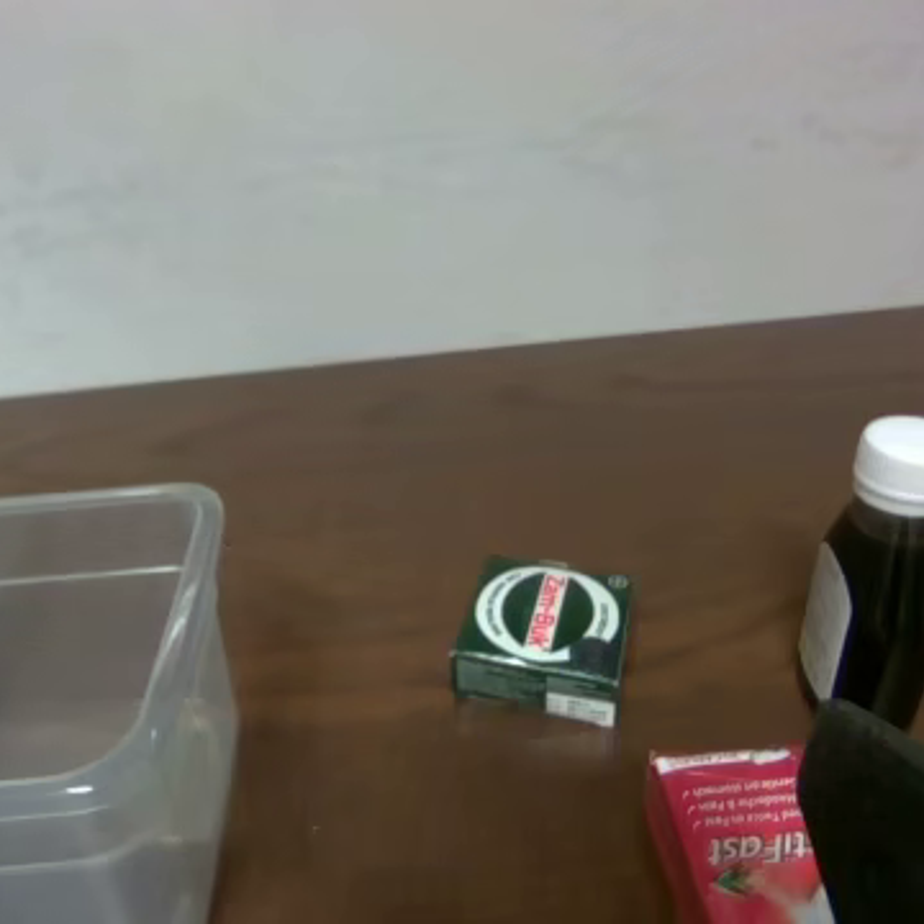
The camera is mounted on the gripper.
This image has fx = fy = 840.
Operator: If this photo were placed immediately to the left of another photo, would the white cap seen at (912, 465) be closer to the join than to this photo's outer edge?
(a) no
(b) yes
Robot: (b)
Operator: To push the white cap seen at (912, 465) away from the gripper, which side of it should your hand go on, left or right, as seen from the camera?
(a) left
(b) right
Robot: (a)
